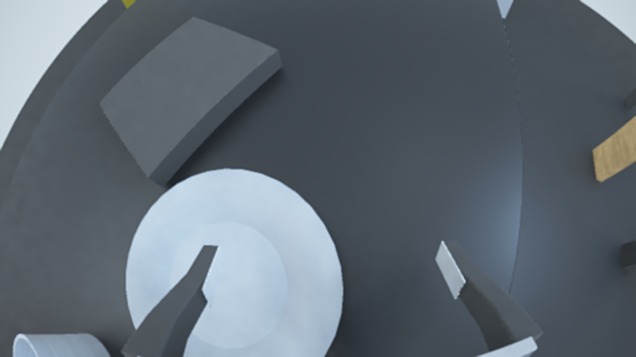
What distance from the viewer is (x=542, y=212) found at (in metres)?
0.987

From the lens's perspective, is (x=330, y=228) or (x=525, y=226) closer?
(x=330, y=228)

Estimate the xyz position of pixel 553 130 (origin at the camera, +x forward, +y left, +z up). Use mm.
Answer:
(1149, -1437, 295)

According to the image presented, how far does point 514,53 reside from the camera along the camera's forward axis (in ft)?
4.596

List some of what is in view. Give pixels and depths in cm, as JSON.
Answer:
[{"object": "plate", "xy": [260, 273], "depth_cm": 16.4}, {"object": "box", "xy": [185, 93], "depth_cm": 20.6}]

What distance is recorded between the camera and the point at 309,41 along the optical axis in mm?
249

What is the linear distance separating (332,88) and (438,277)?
0.173 meters

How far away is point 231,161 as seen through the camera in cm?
20.2

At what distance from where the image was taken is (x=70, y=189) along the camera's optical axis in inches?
8.27

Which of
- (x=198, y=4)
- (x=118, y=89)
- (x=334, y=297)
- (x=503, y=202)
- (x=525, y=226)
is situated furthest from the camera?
(x=525, y=226)

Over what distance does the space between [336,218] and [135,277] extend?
15.8cm

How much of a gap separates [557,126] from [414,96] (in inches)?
68.00

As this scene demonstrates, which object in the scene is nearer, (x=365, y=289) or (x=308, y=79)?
(x=365, y=289)

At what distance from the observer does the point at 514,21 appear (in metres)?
1.561

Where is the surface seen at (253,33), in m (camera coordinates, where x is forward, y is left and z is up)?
(0.264, 0.073, 0.166)

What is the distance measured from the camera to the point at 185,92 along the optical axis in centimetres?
20.7

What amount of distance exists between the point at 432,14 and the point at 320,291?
32.4 cm

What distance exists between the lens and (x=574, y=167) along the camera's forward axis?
1.049 metres
